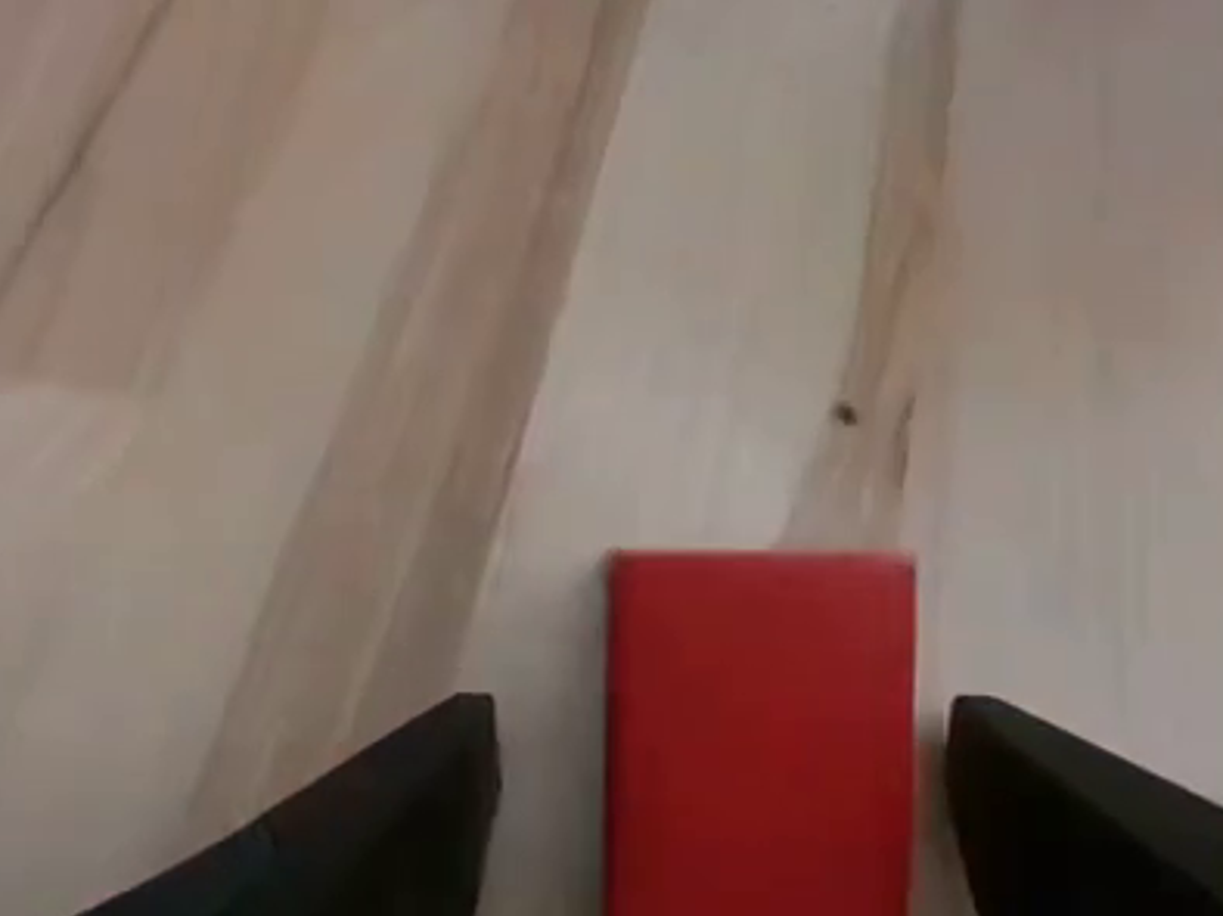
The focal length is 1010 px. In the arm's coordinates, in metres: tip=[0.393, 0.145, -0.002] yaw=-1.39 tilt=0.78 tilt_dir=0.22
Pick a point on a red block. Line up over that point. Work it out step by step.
Red block: pixel (762, 644)
Spot straight below the gripper: (728, 733)
Gap right in the picture: about 0.003 m
Gap up in the picture: about 0.004 m
Picture right, in the arm's axes = (cos(yaw), sin(yaw)) = (cos(-1.39), sin(-1.39)) = (0.180, -0.984)
Picture up, in the arm's axes = (-sin(yaw), cos(yaw)) = (0.984, 0.180)
Move = gap right * picture right + gap up * picture up = 0.003 * (0.180, -0.984) + 0.004 * (0.984, 0.180) = (0.004, -0.002) m
New position = tip + move = (0.393, 0.145) + (0.004, -0.002) = (0.397, 0.143) m
Distance to move = sqrt(0.004^2 + (-0.002)^2) = 0.004 m
Lined up to begin with (within 0.02 m)? 0.004 < 0.02, so yes
